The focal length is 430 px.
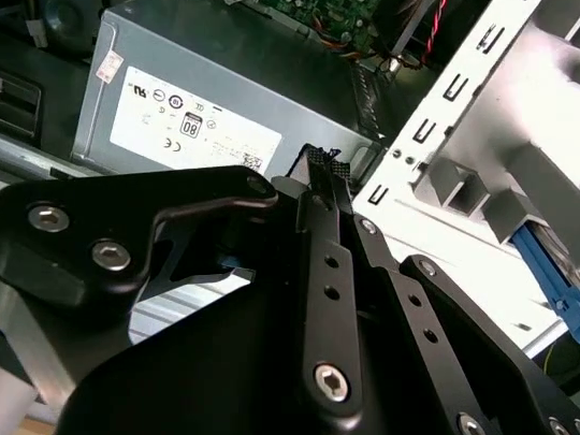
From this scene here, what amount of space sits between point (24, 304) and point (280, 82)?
16.8 cm

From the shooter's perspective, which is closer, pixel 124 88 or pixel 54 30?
pixel 124 88

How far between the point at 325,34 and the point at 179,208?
0.847 ft

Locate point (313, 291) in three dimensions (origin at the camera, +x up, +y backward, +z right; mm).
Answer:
(-14, -80, 4)

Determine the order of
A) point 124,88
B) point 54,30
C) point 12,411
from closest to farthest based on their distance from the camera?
point 124,88 → point 54,30 → point 12,411

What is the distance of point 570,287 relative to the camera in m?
0.296

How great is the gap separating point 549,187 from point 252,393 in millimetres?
328

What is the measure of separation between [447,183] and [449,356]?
30.1 cm

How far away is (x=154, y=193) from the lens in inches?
3.62

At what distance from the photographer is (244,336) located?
76 millimetres

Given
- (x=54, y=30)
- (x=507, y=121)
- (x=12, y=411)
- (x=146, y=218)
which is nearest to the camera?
(x=146, y=218)

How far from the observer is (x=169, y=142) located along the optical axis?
0.212 m

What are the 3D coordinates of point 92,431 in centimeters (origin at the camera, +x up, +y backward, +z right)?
(-2.6, -5.2, -2.4)

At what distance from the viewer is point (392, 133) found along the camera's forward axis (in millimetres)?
225

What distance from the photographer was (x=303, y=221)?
0.358 feet

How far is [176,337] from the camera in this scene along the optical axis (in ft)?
0.228

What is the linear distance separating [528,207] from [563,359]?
172.0 centimetres

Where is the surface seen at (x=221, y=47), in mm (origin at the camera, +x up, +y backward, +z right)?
(85, -210, -34)

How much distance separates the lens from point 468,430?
2.57 inches

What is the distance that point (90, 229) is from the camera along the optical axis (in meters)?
0.075

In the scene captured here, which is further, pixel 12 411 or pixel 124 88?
pixel 12 411

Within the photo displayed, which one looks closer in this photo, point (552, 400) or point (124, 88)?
point (552, 400)

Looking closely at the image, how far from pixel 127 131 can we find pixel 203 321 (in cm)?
16.2
